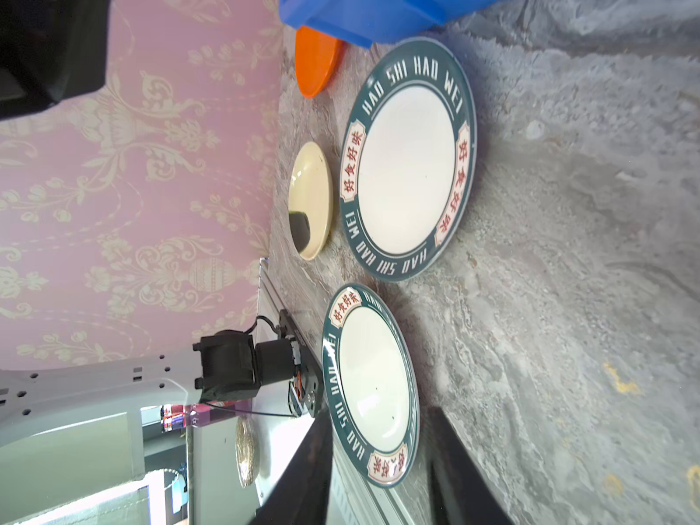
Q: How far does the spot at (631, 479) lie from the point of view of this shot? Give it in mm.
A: It's about 124 mm away.
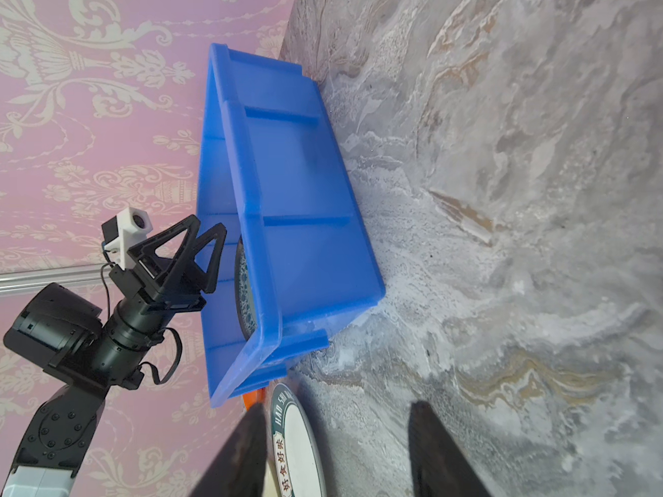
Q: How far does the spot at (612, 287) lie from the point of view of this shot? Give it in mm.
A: It's about 124 mm away.
